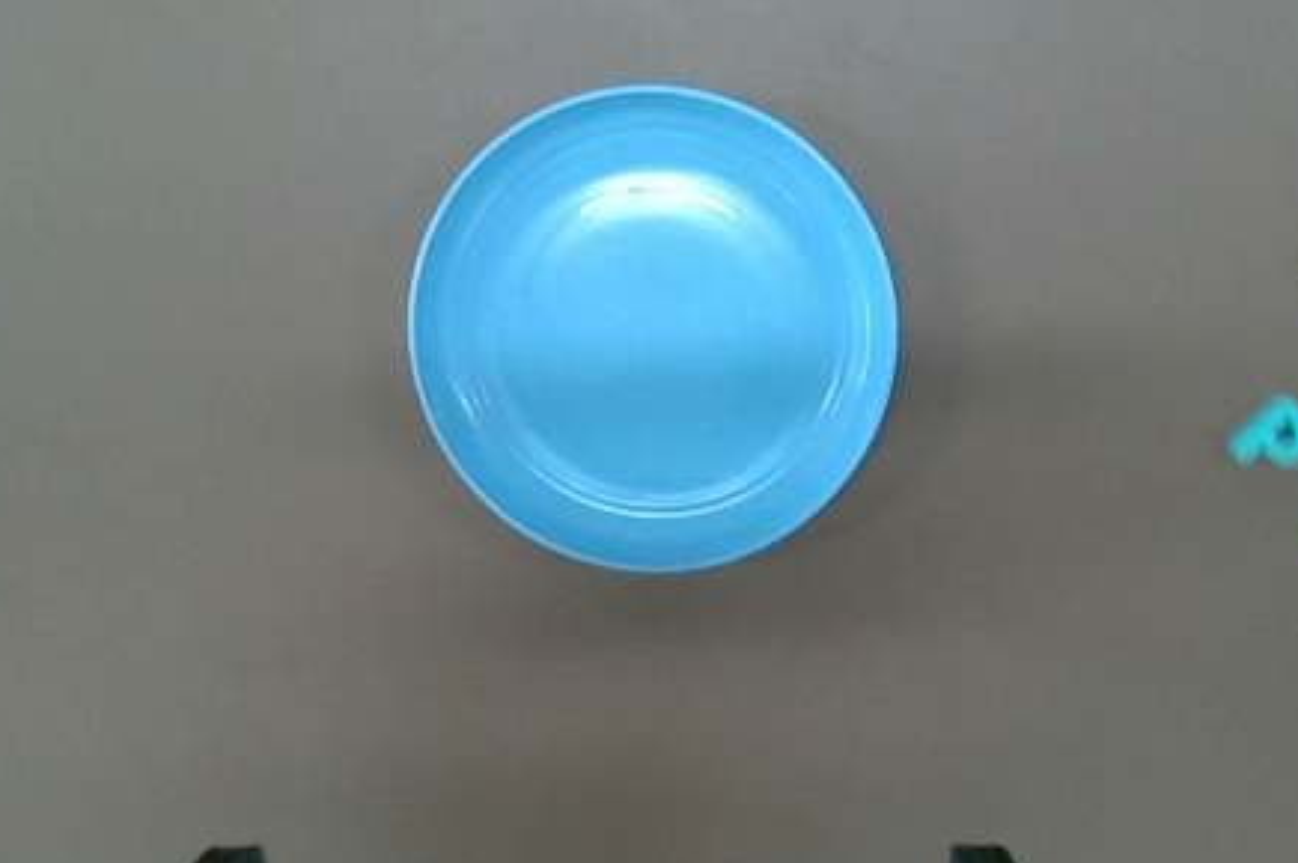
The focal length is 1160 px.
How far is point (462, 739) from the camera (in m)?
0.533
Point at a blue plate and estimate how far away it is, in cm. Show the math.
Pixel: (653, 287)
Edges: (409, 328), (894, 328)
Size in pixels = 894 - 409 = 485 px
True size: about 19.5 cm
Distance = focal length * true size / size in pixels = 1160 * 19.5 / 485 = 46.6 cm
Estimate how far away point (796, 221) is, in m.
0.464
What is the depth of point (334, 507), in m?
0.510
